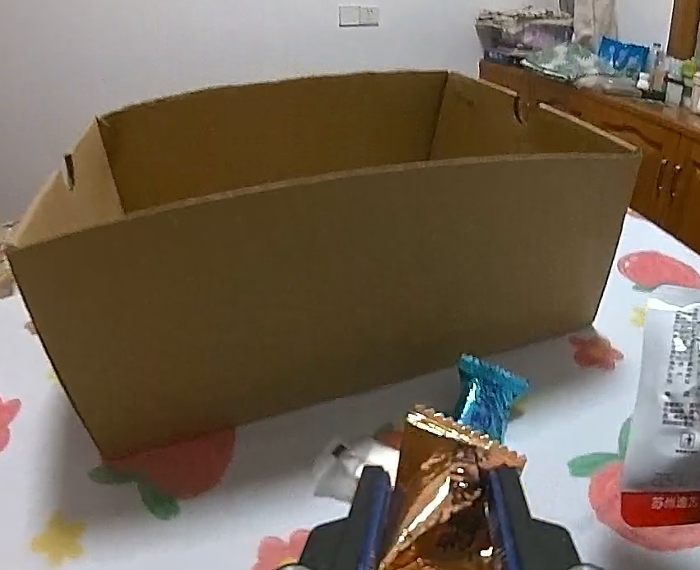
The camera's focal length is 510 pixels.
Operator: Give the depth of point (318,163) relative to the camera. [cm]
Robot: 43.7 cm
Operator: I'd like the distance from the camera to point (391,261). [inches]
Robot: 8.9 in
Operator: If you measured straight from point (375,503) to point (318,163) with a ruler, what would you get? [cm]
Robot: 37.1 cm
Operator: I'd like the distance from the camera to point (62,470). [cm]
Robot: 22.8 cm
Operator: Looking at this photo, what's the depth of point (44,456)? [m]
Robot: 0.236 m
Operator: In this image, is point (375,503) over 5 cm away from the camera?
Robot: yes
